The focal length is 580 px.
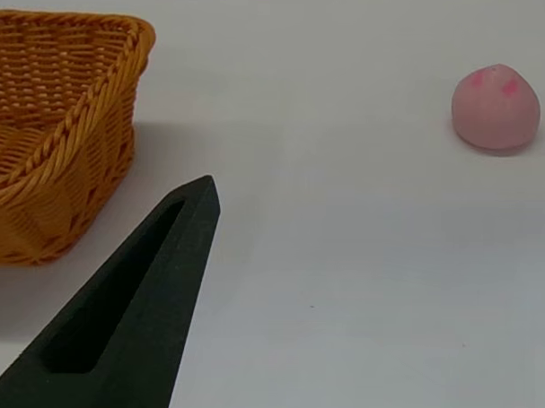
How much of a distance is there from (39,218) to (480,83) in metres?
0.28

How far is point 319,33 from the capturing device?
0.53 meters

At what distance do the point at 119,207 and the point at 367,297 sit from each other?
0.17m

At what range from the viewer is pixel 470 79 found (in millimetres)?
384

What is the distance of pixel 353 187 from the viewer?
370 millimetres

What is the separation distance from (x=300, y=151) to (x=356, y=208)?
72 millimetres

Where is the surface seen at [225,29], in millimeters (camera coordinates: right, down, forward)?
(-40, -163, 560)

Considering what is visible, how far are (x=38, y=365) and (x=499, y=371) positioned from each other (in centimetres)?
22.9

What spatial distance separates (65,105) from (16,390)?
0.39 meters

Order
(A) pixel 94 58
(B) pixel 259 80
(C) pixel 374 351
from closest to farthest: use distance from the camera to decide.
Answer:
1. (C) pixel 374 351
2. (A) pixel 94 58
3. (B) pixel 259 80

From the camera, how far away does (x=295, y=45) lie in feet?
1.71

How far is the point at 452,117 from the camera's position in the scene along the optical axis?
410 millimetres

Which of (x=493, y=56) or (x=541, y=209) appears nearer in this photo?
(x=541, y=209)

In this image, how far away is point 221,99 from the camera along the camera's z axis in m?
0.47

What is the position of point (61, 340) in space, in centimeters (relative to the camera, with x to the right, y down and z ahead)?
(-2.9, 1.9, 8.9)

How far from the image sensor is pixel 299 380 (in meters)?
0.27

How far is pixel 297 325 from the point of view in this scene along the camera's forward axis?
297 millimetres

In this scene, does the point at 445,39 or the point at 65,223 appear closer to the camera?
the point at 65,223

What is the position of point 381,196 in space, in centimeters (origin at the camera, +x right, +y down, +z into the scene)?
(6.9, -0.5, 36.0)

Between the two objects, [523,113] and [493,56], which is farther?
[493,56]

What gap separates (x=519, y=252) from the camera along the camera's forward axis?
30.8 cm

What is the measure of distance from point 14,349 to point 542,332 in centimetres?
26.5

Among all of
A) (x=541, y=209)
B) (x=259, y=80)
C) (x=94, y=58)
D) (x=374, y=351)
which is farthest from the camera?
(x=259, y=80)
